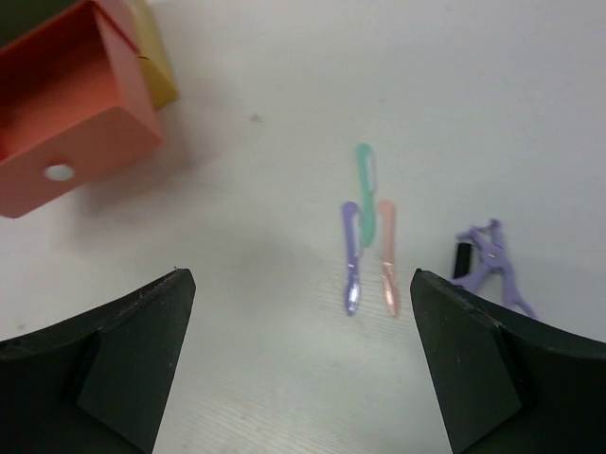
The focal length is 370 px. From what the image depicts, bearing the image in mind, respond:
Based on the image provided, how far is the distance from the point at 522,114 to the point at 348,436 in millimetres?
319

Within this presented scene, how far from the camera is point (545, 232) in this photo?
0.990 ft

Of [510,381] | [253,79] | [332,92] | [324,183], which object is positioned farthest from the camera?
[253,79]

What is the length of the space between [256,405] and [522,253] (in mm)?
257

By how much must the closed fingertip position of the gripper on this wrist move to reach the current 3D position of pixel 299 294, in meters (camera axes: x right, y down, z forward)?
(0.000, 0.042, 0.192)

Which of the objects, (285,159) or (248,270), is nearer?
(248,270)

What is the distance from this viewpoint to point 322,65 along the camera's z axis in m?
0.419

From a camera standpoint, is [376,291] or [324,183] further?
[324,183]

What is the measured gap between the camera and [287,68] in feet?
1.416

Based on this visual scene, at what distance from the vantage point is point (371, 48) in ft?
1.340

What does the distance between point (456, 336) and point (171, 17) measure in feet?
1.871

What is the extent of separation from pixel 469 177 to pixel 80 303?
1.378 ft

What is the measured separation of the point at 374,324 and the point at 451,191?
0.449 feet

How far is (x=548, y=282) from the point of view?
0.290 metres

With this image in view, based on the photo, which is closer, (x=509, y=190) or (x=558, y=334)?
(x=558, y=334)

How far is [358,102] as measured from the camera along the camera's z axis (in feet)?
1.280

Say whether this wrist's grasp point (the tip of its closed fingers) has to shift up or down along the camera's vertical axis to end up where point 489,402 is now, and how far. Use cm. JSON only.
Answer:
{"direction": "down", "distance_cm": 2.1}

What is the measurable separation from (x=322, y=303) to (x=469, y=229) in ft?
0.466

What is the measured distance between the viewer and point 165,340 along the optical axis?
120 millimetres

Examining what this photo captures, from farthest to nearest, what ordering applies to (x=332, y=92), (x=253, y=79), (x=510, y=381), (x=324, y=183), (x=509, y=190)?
(x=253, y=79)
(x=332, y=92)
(x=324, y=183)
(x=509, y=190)
(x=510, y=381)

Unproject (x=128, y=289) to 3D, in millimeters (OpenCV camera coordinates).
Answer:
(-182, 68, 393)

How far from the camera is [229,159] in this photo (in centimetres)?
41.2

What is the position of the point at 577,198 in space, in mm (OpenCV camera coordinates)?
(229, -23, 304)

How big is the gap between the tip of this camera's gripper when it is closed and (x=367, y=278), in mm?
192

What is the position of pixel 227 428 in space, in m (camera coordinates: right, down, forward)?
(-0.062, 0.176, 0.321)

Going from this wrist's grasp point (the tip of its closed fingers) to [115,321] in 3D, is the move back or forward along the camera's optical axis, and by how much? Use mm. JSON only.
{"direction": "back", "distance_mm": 58}

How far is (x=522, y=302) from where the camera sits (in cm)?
28.9
